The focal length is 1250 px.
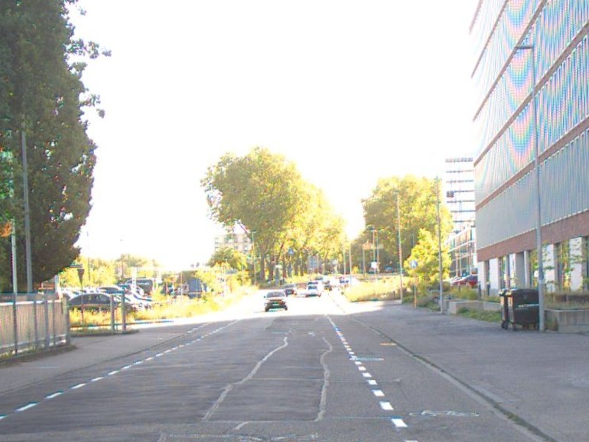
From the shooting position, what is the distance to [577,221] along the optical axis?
52082 millimetres

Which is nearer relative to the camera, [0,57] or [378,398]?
[378,398]

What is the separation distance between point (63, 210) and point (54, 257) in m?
2.77

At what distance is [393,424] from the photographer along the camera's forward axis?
14113 millimetres

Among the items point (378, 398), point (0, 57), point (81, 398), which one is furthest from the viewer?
point (0, 57)

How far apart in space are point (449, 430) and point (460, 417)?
1312mm

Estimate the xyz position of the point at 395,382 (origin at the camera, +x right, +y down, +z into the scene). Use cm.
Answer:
(162, 249, 2008)

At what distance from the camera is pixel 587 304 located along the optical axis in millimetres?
38526

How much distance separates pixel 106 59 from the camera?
29792 mm

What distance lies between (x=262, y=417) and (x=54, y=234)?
3911 centimetres

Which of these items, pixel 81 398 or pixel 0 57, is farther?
pixel 0 57

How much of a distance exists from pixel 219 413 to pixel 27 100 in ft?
45.1

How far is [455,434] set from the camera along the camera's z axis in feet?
43.5

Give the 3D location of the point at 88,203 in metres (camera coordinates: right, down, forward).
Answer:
(-8.90, -0.73, 54.90)

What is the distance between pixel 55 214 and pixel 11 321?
18774 millimetres

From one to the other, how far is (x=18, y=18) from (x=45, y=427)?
1276 cm

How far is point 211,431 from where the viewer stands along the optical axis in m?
13.7

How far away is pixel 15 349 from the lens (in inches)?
1312

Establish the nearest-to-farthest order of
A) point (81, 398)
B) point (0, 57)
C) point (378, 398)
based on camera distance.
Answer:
point (378, 398)
point (81, 398)
point (0, 57)

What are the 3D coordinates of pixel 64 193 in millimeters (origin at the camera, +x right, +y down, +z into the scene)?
(-9737, -1105, 53519)

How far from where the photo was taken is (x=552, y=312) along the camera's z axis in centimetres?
3943

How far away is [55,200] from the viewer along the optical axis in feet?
175
